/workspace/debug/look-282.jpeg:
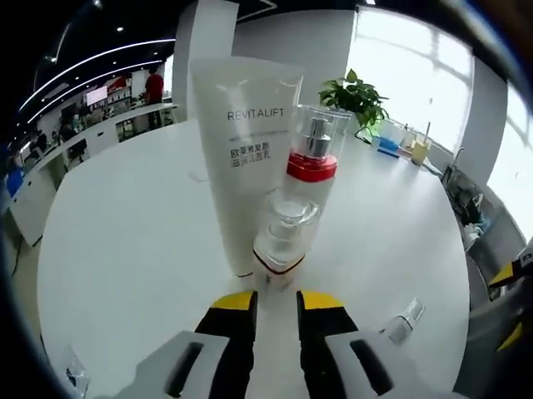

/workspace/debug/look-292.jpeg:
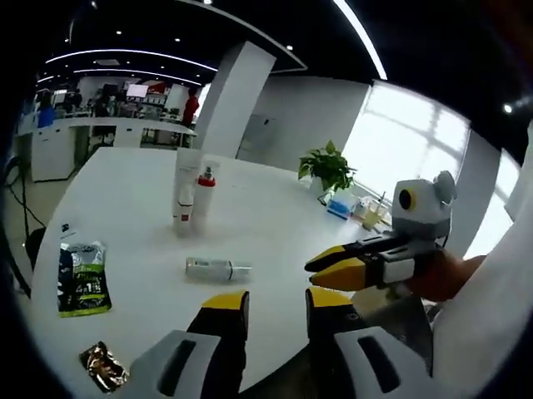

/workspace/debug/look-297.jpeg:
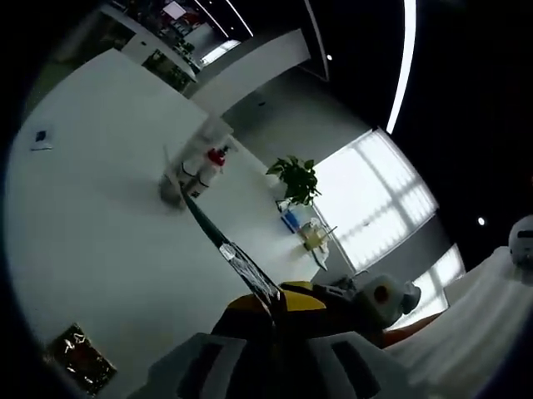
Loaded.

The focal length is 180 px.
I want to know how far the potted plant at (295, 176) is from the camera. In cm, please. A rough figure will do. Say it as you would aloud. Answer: one hundred sixteen centimetres
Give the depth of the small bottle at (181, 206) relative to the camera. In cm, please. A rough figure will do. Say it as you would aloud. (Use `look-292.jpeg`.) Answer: thirty-two centimetres
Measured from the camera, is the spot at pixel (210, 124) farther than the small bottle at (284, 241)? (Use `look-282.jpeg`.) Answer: nope
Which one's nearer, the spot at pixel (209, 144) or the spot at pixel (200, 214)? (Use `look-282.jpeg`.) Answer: the spot at pixel (209, 144)
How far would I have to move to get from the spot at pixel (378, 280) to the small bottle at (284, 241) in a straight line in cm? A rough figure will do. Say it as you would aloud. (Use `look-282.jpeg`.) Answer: eighteen centimetres
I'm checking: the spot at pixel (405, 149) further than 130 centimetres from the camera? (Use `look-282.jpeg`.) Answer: nope
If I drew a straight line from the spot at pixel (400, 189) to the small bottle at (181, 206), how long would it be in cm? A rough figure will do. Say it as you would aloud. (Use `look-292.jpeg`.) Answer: thirty-six centimetres
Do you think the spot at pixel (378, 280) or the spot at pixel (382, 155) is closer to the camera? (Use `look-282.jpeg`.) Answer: the spot at pixel (378, 280)
